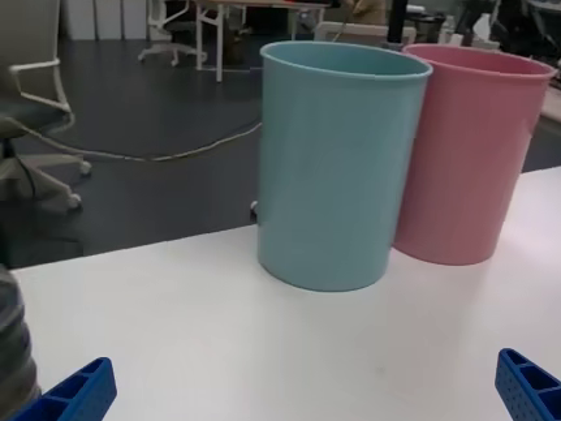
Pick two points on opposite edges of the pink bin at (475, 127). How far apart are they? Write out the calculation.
Physical size ~ 26.5 cm
Opposite edges: (460, 264), (480, 50)
Size in the image = sqrt((480 - 460)**2 + (264 - 50)**2) = 215 px
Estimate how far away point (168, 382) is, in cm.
39.5
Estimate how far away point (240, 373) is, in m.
0.41
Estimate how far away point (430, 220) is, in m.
0.58
